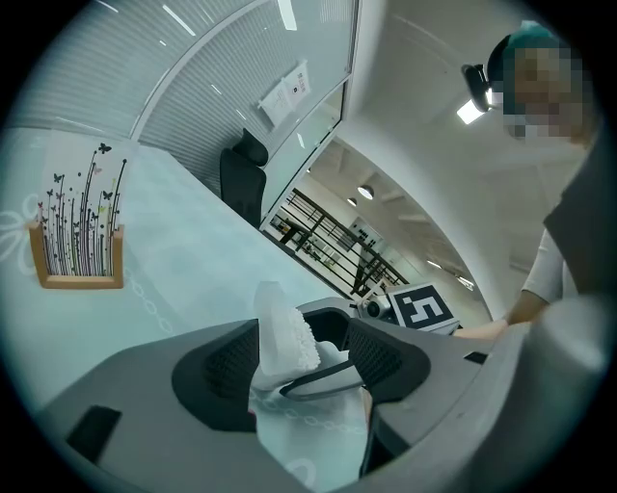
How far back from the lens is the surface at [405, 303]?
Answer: 5.4in.
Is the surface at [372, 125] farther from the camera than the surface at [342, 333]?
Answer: yep
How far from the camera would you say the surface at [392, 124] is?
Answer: The camera is 76.8in from the surface at [392, 124].
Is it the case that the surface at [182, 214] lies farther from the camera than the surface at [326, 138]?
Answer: nope
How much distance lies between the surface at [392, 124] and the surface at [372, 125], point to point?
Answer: 16.0in
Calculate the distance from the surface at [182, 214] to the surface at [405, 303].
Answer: ~16.8in
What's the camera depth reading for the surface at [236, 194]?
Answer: Depth: 31.5in.
